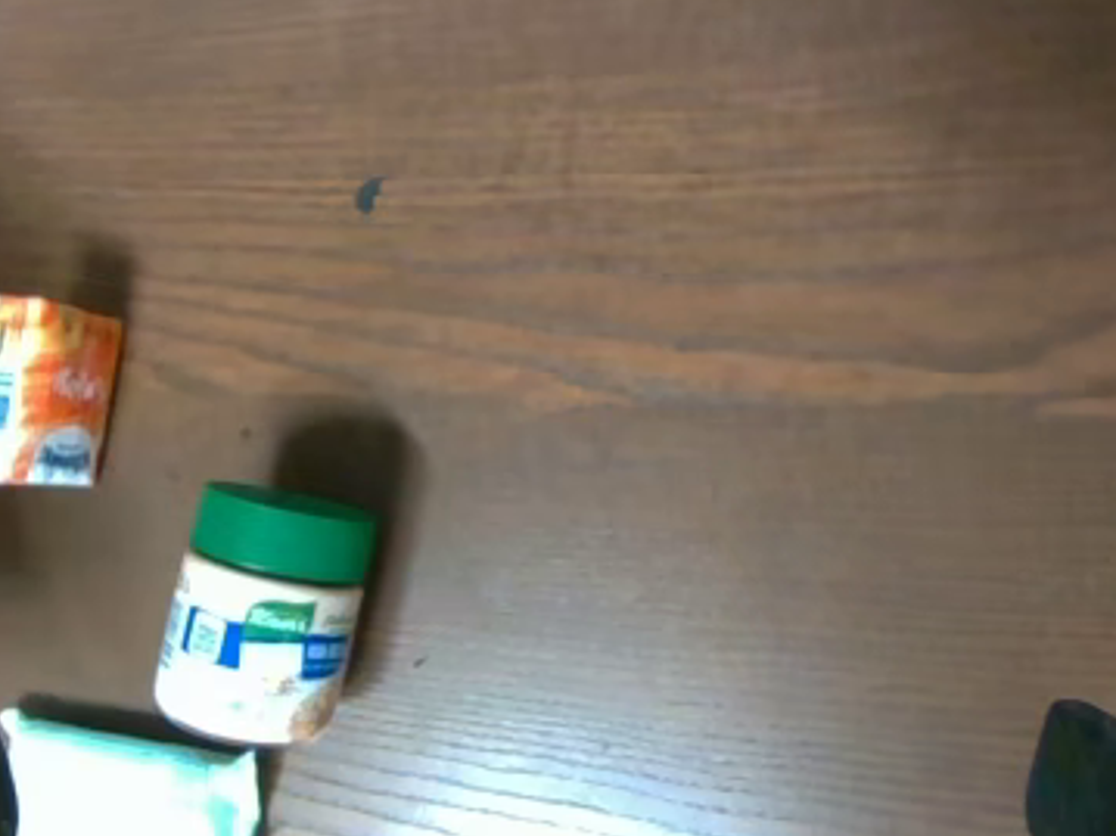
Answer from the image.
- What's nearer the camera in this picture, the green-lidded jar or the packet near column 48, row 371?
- The green-lidded jar
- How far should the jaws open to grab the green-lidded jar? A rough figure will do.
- 6 centimeters
